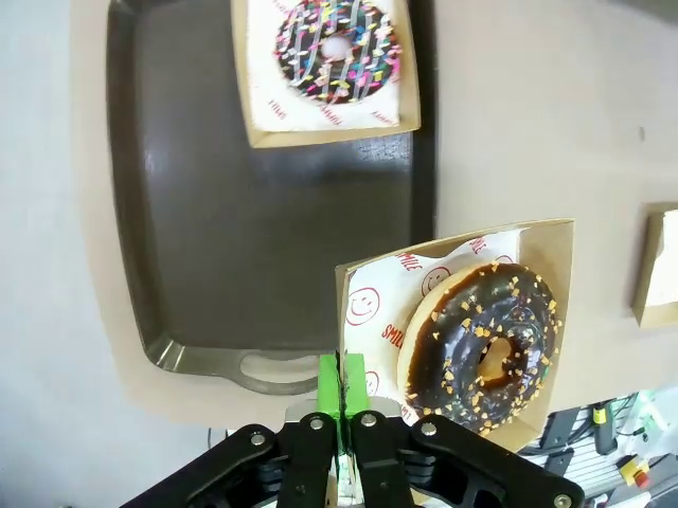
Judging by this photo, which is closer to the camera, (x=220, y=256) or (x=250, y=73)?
(x=250, y=73)

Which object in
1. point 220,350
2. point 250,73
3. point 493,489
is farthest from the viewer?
point 220,350

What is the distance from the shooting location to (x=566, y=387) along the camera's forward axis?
407 millimetres

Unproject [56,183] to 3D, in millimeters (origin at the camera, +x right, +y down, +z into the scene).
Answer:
(-1038, -280, 1128)

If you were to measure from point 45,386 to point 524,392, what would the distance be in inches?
83.18

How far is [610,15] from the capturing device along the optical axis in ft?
0.870

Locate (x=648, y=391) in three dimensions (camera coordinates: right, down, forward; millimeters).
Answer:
(668, 283, 593)

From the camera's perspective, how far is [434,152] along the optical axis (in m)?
0.300

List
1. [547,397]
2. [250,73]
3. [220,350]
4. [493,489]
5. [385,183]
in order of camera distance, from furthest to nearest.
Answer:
1. [220,350]
2. [385,183]
3. [250,73]
4. [547,397]
5. [493,489]

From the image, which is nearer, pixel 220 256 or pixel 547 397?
pixel 547 397

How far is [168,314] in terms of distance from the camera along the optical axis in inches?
14.53

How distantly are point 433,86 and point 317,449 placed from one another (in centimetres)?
27.3

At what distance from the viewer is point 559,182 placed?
0.326m

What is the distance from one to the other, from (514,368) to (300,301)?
0.229 metres

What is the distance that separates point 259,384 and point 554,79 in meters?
0.418

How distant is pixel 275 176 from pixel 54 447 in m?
2.366

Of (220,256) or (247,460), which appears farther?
(220,256)

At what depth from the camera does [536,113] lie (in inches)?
12.03

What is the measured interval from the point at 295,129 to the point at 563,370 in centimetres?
40.4

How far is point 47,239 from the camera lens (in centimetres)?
120.2

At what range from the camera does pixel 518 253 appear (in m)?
0.183

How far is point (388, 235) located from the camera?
340 mm

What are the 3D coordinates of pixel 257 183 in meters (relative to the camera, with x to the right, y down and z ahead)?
(-0.070, -0.066, 0.326)
